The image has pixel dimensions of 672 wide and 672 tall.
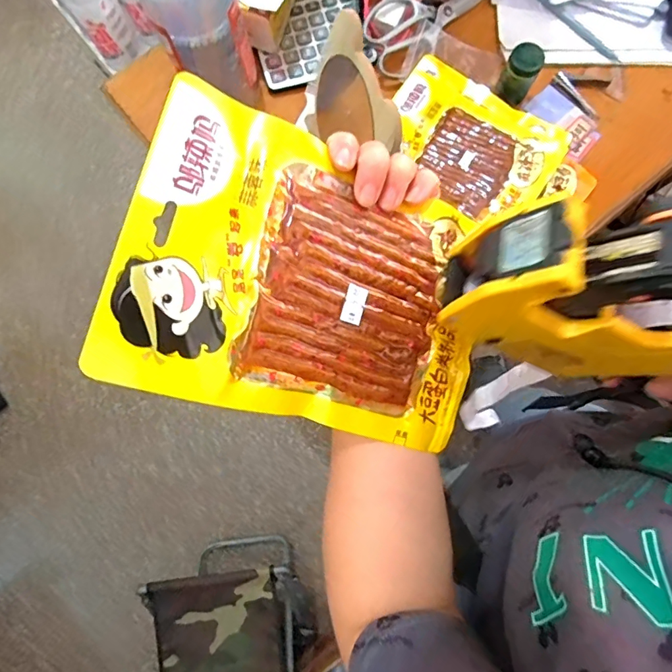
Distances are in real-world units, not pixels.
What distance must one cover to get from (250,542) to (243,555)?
37mm

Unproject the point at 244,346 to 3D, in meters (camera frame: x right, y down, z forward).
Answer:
(-0.049, 0.006, 0.243)

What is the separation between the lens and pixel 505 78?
1.990 feet

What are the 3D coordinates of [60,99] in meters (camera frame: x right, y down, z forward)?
(-0.895, -0.770, 1.492)

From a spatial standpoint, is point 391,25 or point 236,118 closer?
point 236,118

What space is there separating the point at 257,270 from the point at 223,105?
0.088 metres

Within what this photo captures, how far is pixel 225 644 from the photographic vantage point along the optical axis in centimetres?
93.2

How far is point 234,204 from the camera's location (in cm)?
24.6

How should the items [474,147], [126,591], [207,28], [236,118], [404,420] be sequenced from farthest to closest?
[126,591]
[474,147]
[207,28]
[404,420]
[236,118]

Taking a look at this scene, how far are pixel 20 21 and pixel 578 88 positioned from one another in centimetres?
179.4

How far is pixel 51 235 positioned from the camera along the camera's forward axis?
56.02 inches

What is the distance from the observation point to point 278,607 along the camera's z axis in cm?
93.3

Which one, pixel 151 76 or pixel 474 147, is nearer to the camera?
pixel 474 147

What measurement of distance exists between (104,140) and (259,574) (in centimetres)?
138.3

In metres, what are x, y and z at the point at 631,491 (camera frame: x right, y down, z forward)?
(0.149, 0.079, 0.232)

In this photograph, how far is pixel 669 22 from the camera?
608 millimetres

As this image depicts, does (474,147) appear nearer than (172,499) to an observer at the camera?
Yes

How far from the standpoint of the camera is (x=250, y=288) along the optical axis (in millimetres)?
246

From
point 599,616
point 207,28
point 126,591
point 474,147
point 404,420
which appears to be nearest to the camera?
point 599,616

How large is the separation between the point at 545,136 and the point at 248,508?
43.22 inches

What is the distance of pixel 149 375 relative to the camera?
0.228 m

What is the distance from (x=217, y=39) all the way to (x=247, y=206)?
0.349 meters

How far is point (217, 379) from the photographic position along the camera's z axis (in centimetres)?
24.0
